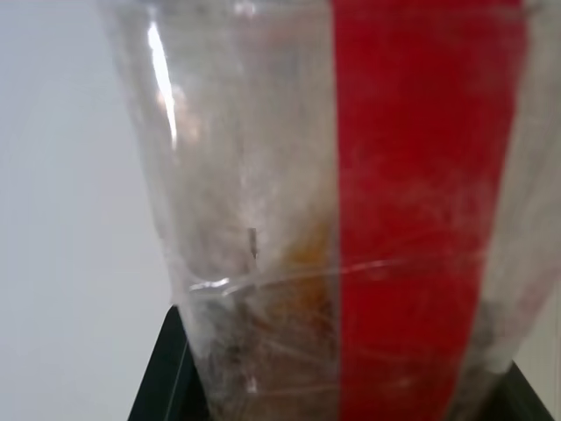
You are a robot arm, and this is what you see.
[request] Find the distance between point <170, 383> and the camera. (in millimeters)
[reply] Relative to the camera, point <170, 383> sits at a depth of 61mm.
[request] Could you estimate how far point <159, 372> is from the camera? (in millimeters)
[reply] Relative to the camera, point <159, 372> sits at a depth of 63mm.
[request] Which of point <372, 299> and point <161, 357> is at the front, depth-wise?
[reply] Checking point <372, 299> against point <161, 357>, the one with less depth is point <161, 357>.
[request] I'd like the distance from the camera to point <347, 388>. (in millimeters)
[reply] The distance between the lens and point <347, 388> is 69mm.
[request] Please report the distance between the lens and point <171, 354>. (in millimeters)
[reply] Point <171, 354> lies at roughly 66mm from the camera.
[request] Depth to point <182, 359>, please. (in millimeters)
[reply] Point <182, 359> appears at a camera distance of 65mm.
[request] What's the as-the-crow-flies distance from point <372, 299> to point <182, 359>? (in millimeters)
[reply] The straight-line distance between point <372, 299> and point <182, 359> is 48mm.
